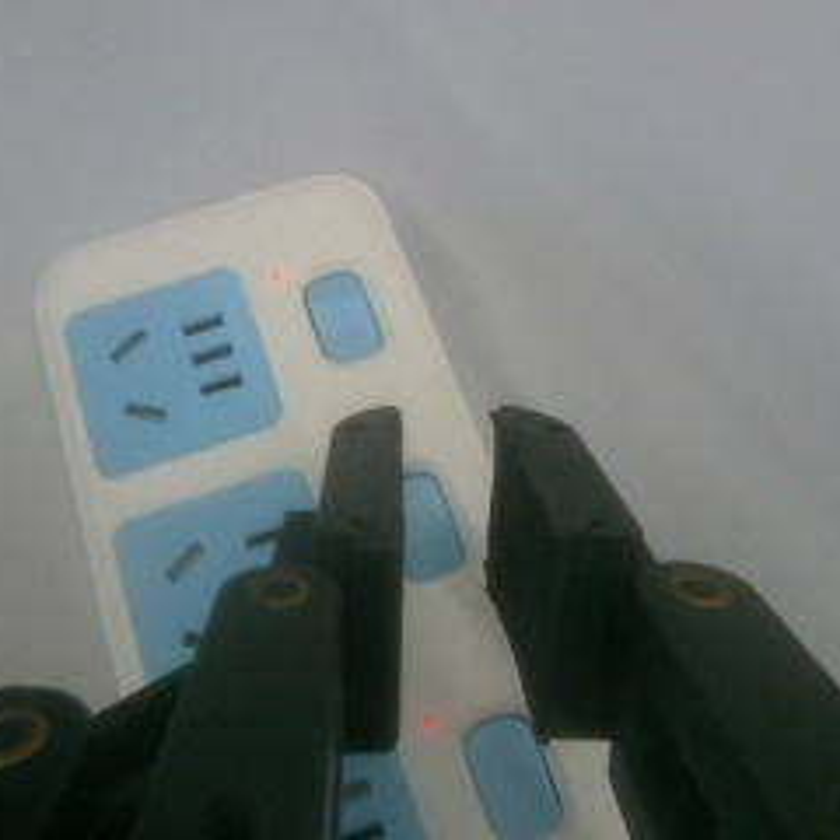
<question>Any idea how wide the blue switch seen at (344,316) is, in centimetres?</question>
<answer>Close to 1 centimetre.</answer>
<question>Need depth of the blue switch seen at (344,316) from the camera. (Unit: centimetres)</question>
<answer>Somewhere near 14 centimetres.</answer>
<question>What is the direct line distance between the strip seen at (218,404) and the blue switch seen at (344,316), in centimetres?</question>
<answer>Around 3 centimetres, point to point.</answer>
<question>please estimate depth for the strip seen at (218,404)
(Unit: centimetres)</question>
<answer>Maybe 14 centimetres.</answer>
